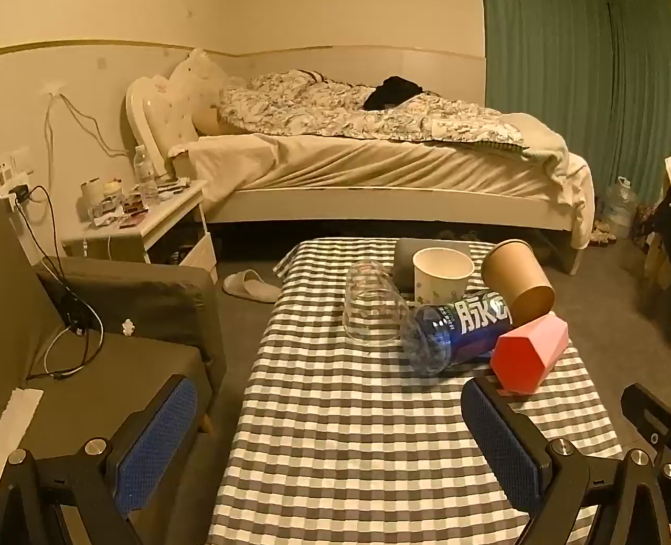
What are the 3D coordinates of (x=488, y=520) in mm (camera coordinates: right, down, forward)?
(126, 198, 181)

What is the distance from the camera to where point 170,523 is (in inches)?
19.43

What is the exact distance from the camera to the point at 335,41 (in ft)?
7.12

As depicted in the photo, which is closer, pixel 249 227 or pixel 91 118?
pixel 91 118

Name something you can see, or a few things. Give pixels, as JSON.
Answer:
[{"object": "clear glass", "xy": [372, 308]}]

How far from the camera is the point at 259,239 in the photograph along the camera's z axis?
5.550 feet

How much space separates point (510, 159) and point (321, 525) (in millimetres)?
1405

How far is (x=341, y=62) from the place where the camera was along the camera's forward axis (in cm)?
227.3

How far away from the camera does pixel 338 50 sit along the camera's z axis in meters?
2.21

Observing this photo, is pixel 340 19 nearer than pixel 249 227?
No

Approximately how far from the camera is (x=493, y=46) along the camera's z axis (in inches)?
81.83

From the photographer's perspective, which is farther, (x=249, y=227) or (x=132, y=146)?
(x=249, y=227)

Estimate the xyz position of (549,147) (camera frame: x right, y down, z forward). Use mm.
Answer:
(935, -558, 1111)

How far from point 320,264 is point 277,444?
306 millimetres

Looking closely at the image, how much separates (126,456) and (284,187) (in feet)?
4.27

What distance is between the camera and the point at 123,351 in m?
0.61

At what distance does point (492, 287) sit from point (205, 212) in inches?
47.62

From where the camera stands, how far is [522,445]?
0.219 ft
